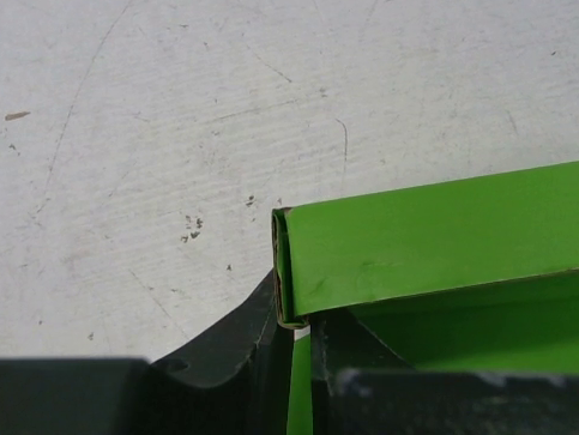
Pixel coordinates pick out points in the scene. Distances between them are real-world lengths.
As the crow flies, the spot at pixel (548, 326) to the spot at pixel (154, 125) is 7 in.
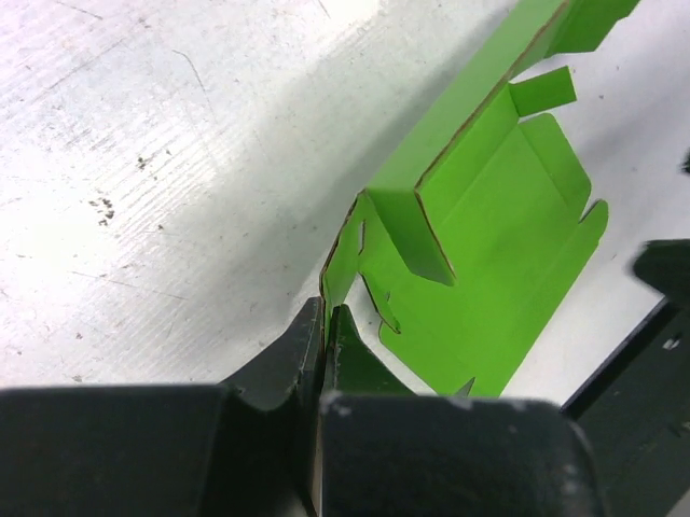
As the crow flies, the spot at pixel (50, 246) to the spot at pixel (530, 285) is 10 in.
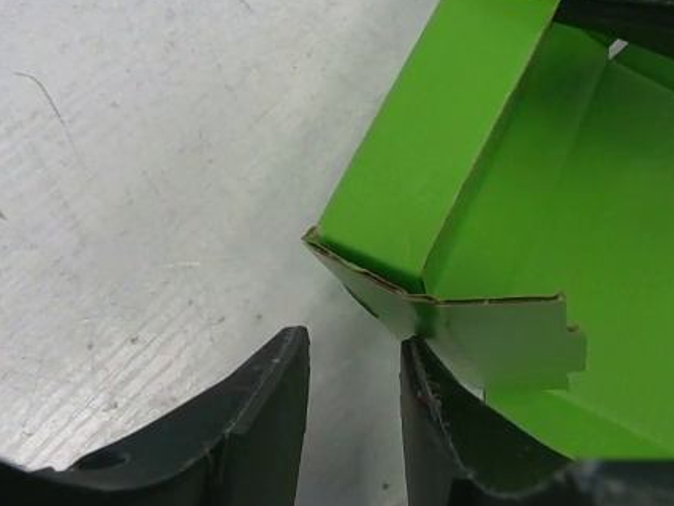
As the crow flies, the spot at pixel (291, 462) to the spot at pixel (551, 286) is 4 in.
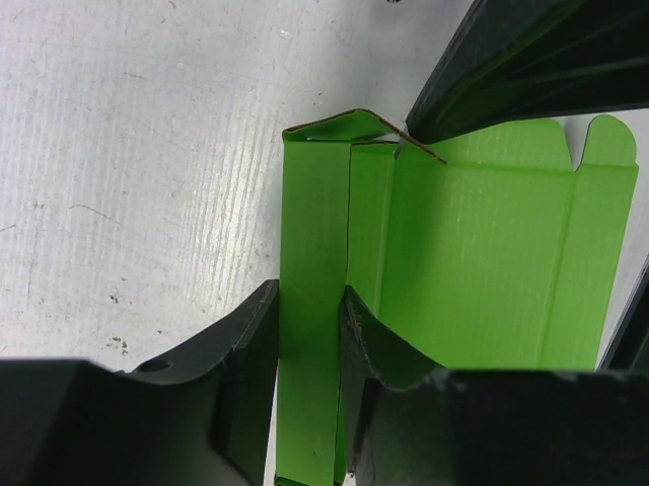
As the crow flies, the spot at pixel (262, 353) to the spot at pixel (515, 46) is 4 in.
